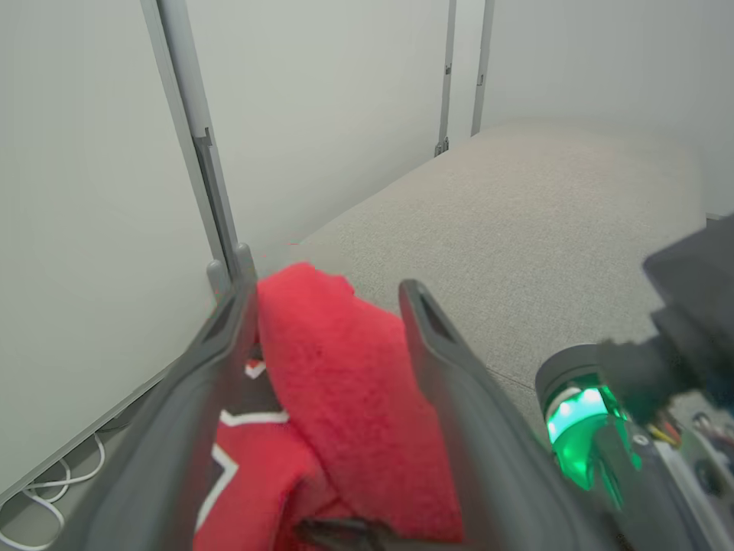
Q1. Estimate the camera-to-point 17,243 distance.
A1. ~0.470 m

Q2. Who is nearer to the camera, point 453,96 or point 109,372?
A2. point 109,372

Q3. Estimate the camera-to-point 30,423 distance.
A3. ~0.546 m

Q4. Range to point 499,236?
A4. ~0.546 m

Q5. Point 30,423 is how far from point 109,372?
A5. ~0.135 m

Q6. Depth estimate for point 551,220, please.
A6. ~0.577 m

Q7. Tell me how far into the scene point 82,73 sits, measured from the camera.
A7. ~0.476 m

